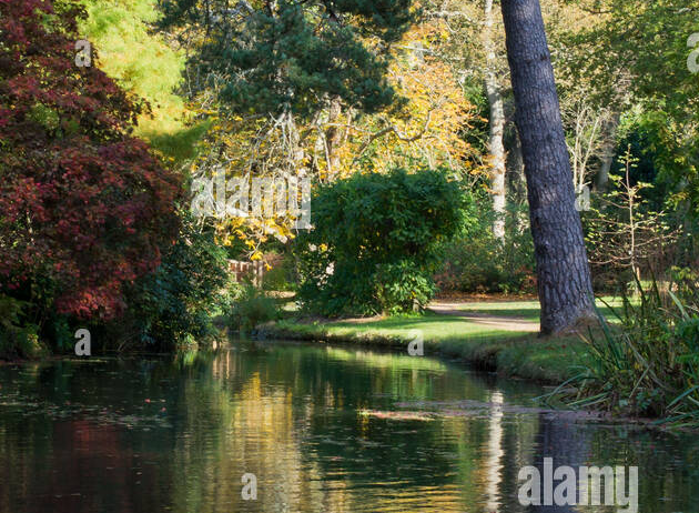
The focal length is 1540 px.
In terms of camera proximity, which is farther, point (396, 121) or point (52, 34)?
point (396, 121)

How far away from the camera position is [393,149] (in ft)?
126

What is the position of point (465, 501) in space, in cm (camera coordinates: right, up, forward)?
(76, -161, 1022)

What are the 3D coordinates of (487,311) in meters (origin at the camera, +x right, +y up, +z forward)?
(2.80, -1.12, 31.62)

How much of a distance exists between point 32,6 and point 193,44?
35.8 ft

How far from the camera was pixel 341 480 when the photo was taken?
11.2 metres

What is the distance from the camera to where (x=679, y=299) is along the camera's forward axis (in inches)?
630

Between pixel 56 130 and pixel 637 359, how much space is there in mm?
10993

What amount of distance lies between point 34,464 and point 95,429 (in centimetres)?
255

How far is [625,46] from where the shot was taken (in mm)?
38841

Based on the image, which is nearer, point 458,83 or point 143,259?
point 143,259

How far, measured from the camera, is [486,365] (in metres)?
22.4

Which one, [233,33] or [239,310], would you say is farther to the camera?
[239,310]

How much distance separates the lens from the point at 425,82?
39.5m

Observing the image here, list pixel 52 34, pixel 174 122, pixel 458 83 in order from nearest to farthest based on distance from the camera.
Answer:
1. pixel 52 34
2. pixel 174 122
3. pixel 458 83

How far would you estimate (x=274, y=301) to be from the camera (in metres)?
33.2

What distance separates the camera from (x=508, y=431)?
47.1 feet

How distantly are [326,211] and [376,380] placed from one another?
431 inches

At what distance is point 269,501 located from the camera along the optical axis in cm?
1015

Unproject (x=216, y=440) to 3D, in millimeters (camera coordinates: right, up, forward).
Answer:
(-1168, -1617, 13538)

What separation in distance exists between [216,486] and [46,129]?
13.3 meters

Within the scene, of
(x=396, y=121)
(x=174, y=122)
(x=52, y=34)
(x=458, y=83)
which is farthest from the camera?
(x=458, y=83)

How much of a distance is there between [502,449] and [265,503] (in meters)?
3.49
